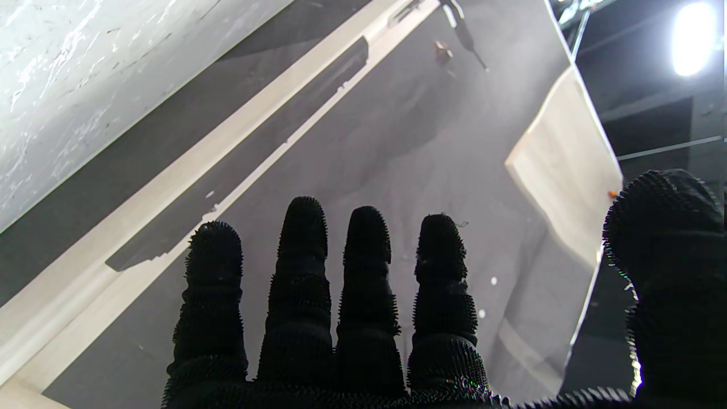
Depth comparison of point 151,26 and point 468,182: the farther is point 468,182.
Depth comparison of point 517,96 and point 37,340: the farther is point 517,96.
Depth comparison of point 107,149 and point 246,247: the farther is point 246,247.
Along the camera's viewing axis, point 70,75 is 26 cm out.
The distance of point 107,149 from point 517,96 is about 96 cm.
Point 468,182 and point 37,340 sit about 80 cm from each other.
